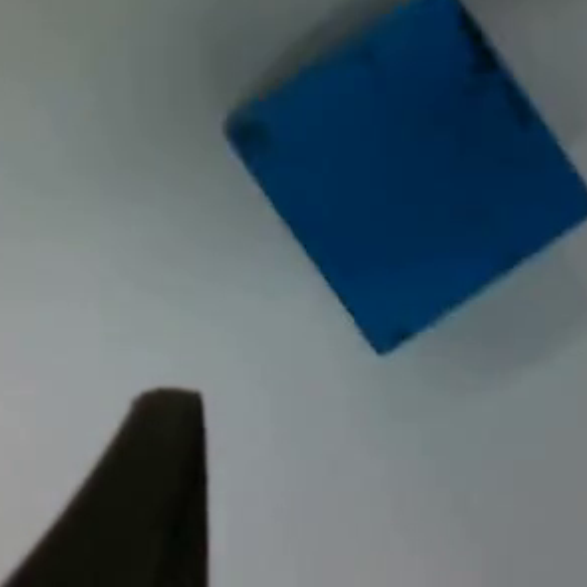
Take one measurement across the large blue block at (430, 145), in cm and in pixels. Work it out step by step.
Real size ≈ 4.9 cm
Edge pixels: (295, 237), (517, 86)
Size in the image = √((517 − 295)² + (237 − 86)²) = 268 px
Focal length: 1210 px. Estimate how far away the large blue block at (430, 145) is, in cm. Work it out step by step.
Depth = focal length × real size / size in the image = 1210 × 4.9 / 268 = 22.1 cm
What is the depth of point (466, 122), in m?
0.218
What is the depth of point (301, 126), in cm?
21.7
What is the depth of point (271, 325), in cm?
26.5
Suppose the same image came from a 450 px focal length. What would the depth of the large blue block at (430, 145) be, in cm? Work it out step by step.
Depth = focal length × real size / size in the image = 450 × 4.9 / 268 = 8.2 cm
